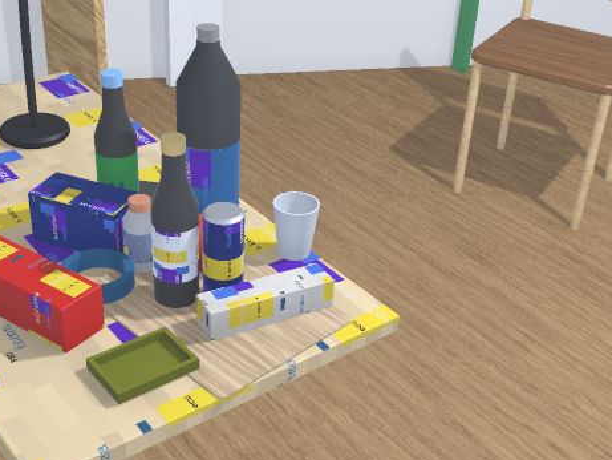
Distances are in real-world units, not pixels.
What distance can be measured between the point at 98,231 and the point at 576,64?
1.789 metres

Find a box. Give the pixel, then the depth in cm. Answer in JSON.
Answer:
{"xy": [263, 301], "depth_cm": 115.1}

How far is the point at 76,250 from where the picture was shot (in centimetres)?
129.8

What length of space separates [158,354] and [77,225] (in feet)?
0.875

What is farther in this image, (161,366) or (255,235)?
(255,235)

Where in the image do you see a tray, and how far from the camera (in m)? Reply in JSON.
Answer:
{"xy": [142, 364], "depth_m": 1.090}

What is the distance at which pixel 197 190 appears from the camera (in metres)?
1.279

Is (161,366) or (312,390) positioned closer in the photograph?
(161,366)

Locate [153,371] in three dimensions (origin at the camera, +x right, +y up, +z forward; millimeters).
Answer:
(-181, -167, 1081)

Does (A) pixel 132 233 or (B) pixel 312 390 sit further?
(B) pixel 312 390

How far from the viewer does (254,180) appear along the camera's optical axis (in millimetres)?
2897

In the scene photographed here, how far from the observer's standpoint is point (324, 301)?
3.954 ft

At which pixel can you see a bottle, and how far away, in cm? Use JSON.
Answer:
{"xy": [174, 229], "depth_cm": 113.1}

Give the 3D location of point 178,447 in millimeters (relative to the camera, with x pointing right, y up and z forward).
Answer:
(-265, -451, 1896)

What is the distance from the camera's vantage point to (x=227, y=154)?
1260 millimetres

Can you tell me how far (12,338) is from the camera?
1.127m

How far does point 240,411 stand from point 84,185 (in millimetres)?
849

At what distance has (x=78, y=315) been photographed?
1.104 metres

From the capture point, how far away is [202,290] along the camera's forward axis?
1.231m

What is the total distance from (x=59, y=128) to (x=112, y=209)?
0.402m
